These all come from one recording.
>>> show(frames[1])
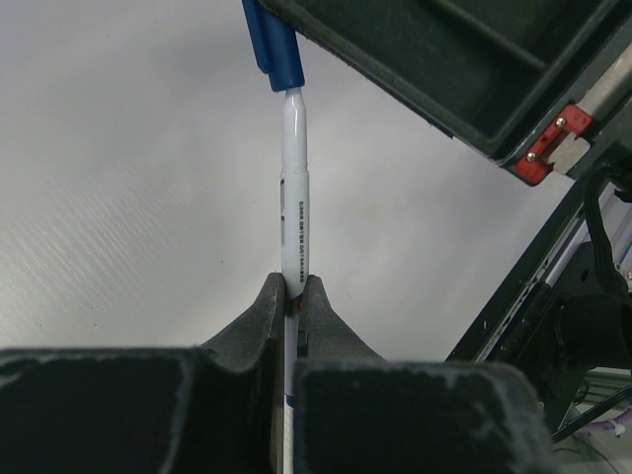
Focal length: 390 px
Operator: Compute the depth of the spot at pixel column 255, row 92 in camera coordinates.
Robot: 29.8 centimetres.
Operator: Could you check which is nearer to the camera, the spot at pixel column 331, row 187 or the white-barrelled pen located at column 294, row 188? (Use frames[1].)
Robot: The white-barrelled pen located at column 294, row 188.
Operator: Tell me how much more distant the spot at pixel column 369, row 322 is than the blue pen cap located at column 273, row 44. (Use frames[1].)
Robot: 18.0 centimetres.
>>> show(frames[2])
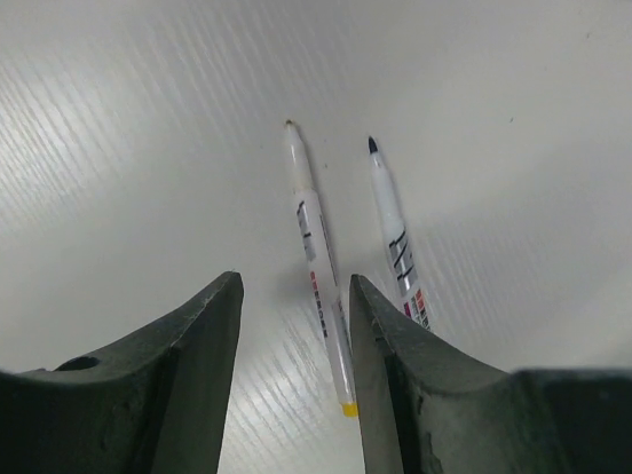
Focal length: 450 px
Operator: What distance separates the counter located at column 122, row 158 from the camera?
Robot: 17.9 centimetres.
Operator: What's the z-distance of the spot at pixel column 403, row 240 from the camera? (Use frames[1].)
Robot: 32.1 centimetres.
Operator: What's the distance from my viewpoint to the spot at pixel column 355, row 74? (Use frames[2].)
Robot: 18.4 centimetres.
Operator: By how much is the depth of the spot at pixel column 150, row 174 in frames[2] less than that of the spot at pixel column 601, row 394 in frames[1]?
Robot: 16.9 centimetres.
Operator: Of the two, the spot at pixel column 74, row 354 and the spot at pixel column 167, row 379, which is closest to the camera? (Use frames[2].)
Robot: The spot at pixel column 167, row 379.
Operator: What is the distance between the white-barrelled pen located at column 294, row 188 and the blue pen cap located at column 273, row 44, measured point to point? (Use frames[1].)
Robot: 4.3 centimetres.
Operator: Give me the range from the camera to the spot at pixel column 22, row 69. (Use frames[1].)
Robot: 24.1 centimetres.
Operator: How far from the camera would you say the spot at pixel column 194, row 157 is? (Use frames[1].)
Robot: 27.0 centimetres.
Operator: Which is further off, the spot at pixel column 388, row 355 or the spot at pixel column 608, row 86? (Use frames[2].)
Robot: The spot at pixel column 608, row 86.
